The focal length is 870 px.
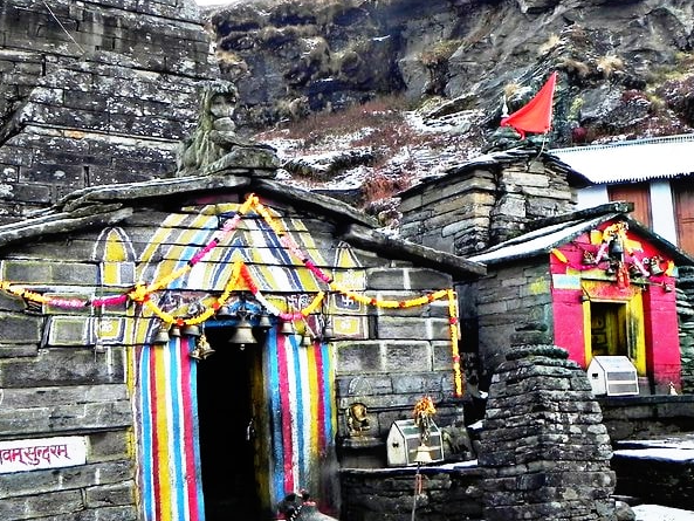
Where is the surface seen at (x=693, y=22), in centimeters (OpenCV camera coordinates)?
(1796, -1234, 4506)

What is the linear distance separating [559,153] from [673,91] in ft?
37.9

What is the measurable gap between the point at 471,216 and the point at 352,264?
5.34 m

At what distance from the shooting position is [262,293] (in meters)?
10.9

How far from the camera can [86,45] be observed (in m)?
16.0

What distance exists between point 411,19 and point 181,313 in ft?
145

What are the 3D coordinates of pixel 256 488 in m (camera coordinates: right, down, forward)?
(-1.18, 2.97, 11.47)

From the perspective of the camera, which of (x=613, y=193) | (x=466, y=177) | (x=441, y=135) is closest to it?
(x=466, y=177)

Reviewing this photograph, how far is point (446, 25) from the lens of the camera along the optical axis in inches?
1981

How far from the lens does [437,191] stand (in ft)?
57.1

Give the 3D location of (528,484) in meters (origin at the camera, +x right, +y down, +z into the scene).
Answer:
(1.69, 2.08, 8.26)

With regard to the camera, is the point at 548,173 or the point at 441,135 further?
the point at 441,135

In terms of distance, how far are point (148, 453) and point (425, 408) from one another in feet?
11.6

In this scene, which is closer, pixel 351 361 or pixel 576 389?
pixel 576 389

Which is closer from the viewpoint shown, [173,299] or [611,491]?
[611,491]

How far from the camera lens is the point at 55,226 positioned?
372 inches

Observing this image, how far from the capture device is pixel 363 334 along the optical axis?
11523 mm

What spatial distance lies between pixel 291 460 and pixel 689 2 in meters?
42.0

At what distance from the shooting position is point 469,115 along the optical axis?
44506 mm

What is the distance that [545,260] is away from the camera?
14194 millimetres

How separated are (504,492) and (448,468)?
155cm

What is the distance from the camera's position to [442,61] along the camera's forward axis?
49225mm

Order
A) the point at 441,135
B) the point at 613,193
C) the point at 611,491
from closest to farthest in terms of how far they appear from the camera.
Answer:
the point at 611,491, the point at 613,193, the point at 441,135
